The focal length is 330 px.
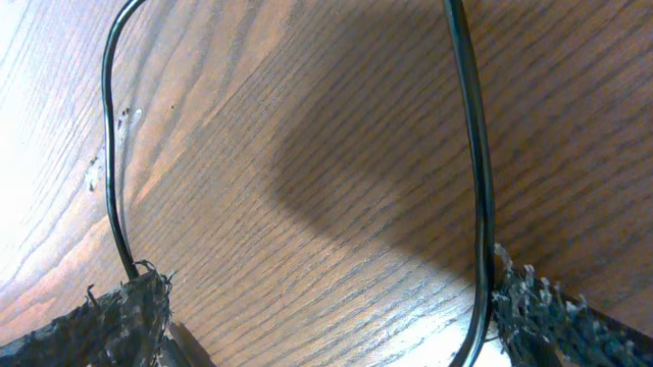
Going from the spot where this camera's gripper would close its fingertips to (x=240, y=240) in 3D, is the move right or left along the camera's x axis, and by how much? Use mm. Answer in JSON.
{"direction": "left", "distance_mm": 38}

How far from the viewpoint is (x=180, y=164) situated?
0.174m

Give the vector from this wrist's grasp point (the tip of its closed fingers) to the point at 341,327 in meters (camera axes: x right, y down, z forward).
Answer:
(0.007, 0.021, 0.031)

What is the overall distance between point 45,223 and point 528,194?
0.334 m

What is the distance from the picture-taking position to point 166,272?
18.3cm

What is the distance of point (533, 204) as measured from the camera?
0.093 m

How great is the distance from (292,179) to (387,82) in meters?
0.053

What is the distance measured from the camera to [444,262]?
106mm

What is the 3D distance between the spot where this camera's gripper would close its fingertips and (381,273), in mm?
31

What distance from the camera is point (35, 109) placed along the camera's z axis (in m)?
0.269

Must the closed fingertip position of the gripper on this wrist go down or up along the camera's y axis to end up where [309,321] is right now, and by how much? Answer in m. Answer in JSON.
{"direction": "down", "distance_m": 0.022}

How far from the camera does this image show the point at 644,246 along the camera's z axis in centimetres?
8.1

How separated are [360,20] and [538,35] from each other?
0.185 ft

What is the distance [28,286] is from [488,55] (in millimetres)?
386

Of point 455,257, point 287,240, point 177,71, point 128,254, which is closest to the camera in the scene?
point 455,257

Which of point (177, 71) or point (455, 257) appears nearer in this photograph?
point (455, 257)

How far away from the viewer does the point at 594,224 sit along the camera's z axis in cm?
8.6

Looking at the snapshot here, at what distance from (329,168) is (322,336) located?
6.7 centimetres

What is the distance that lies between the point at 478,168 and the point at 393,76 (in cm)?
4.1

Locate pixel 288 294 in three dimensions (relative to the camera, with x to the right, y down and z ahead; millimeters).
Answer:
(-15, 47, 139)

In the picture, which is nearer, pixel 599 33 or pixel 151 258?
pixel 599 33

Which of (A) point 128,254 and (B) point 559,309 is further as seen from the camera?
(A) point 128,254

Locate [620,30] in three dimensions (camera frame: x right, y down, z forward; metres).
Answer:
(0.074, -0.038, 0.082)

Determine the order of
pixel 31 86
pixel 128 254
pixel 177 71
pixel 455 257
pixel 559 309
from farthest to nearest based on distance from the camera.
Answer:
1. pixel 31 86
2. pixel 128 254
3. pixel 177 71
4. pixel 455 257
5. pixel 559 309

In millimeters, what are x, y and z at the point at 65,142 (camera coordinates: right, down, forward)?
(-190, -29, 242)

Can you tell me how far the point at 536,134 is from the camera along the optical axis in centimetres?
9.2

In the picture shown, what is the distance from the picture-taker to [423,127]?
0.108 meters
